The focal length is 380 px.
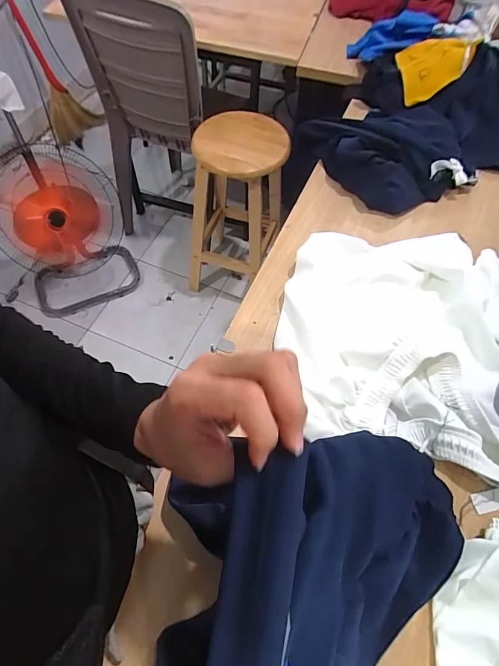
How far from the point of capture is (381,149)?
0.795 meters

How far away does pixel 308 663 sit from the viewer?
0.793 feet

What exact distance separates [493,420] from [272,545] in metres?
0.466

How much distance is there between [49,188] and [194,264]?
0.753 m

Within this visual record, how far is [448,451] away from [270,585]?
0.398m

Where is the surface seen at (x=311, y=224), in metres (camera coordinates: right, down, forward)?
(0.118, -0.203, 0.760)

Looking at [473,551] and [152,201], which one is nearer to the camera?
[473,551]

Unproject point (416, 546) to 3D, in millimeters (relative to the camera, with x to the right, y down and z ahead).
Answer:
(187, 243, 416)

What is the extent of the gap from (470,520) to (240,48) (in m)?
1.405

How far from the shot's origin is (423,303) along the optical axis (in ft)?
2.108

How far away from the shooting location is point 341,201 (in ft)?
2.666

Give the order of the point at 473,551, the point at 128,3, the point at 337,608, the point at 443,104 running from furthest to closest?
the point at 128,3 > the point at 443,104 > the point at 473,551 > the point at 337,608

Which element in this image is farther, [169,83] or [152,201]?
[152,201]

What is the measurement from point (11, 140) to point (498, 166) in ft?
7.275

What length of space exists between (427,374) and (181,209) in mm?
1602

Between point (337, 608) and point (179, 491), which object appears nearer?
point (337, 608)

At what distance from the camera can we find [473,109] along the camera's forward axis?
885 mm

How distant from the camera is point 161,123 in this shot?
1430 millimetres

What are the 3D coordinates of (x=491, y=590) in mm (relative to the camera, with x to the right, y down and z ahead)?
(266, 284, 405)

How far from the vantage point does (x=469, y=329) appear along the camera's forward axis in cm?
61.1

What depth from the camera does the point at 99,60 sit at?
1.326m

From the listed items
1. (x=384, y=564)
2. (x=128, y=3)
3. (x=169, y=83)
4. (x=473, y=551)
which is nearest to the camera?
(x=384, y=564)

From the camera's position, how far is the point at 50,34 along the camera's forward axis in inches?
83.40
